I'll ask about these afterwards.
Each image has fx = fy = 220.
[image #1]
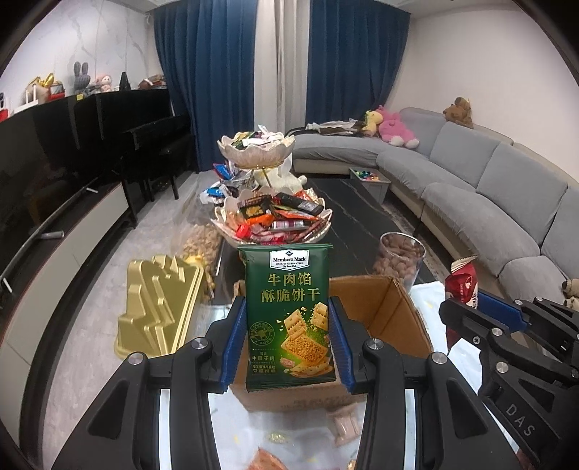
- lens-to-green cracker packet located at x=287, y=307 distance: 11.2 cm.
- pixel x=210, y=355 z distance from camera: 7.3 cm.
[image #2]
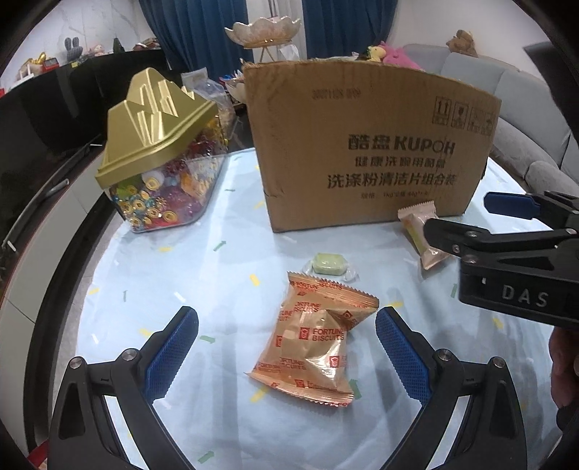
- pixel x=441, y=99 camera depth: 11.0 cm.
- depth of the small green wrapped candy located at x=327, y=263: 17.8 cm.
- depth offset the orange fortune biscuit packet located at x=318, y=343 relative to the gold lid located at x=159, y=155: -6.1 cm.
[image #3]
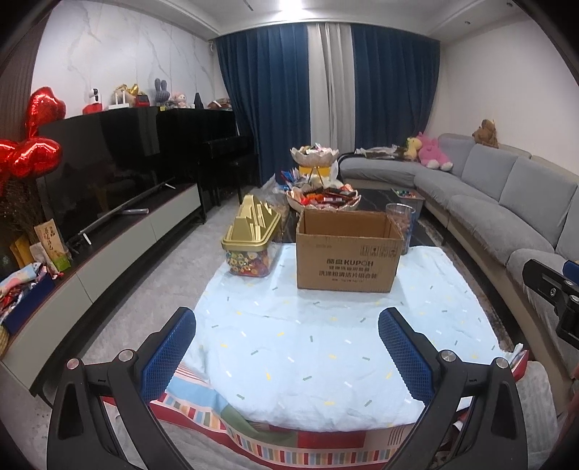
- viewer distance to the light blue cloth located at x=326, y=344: 39.2 cm.
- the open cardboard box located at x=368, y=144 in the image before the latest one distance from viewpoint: 14.5 cm.
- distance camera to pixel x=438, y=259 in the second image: 15.8 cm.
